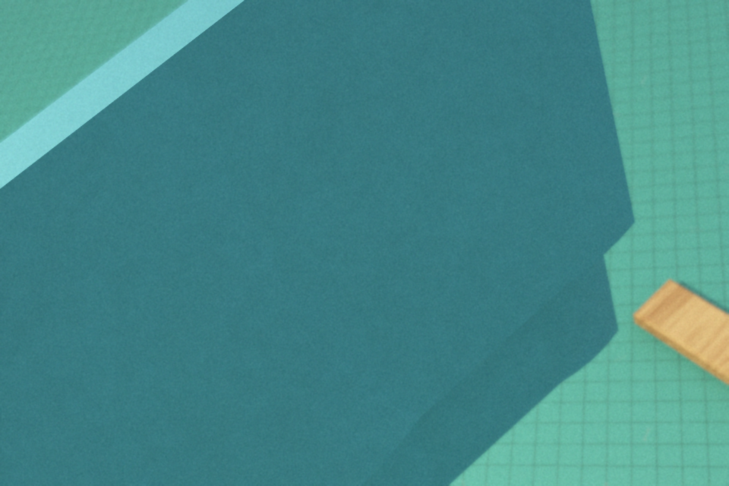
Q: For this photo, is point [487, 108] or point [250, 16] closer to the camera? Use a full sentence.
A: For point [487, 108] versus point [250, 16], closer to the camera is point [250, 16].
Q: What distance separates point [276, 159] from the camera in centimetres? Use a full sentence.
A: From the lens, point [276, 159] is about 22.8 cm away.
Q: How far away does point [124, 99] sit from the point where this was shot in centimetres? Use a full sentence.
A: Seen from the camera, point [124, 99] lies at a depth of 19.8 cm.
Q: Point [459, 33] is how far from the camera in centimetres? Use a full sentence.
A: The depth of point [459, 33] is 24.5 cm.
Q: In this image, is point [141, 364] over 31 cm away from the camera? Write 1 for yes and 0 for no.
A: 0
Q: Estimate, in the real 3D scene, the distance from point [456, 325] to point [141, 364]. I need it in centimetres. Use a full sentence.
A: The distance separating point [456, 325] and point [141, 364] is roughly 10.1 cm.
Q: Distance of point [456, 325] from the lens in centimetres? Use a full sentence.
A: The camera depth at point [456, 325] is 30.0 cm.
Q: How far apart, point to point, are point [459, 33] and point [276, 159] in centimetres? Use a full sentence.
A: Between point [459, 33] and point [276, 159], the distance is 5.4 cm.
